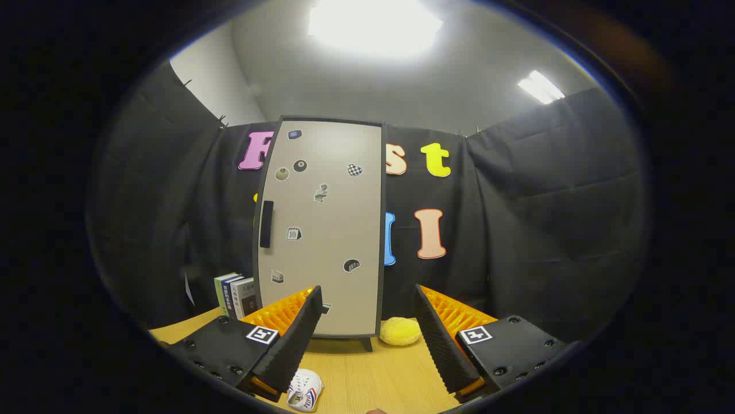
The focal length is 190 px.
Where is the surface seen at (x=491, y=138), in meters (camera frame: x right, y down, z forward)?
(0.805, -0.590, 0.985)

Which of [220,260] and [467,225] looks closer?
[220,260]

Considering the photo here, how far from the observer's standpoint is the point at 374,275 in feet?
1.723

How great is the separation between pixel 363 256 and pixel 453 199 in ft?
2.820

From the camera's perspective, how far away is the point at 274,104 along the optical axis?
6.262ft

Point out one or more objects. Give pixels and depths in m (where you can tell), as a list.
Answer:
- wooden table (373, 373)
- shoe cabinet (321, 230): 0.513 m
- dark handle (267, 223): 0.463 m
- small white shoe (305, 390)

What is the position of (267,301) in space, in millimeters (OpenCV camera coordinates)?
(-319, 302, 448)

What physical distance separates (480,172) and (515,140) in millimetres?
360

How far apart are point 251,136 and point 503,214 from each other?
1.631m

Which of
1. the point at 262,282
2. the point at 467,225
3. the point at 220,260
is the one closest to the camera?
the point at 262,282

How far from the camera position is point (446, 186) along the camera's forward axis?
3.796ft

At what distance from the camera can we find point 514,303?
63.7 centimetres

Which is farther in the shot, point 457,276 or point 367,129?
point 457,276

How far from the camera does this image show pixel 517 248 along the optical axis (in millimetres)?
733

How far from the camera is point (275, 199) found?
0.495 meters

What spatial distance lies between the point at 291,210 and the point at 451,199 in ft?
3.217

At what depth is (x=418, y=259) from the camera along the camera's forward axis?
1.043 meters

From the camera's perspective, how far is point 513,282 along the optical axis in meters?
0.693
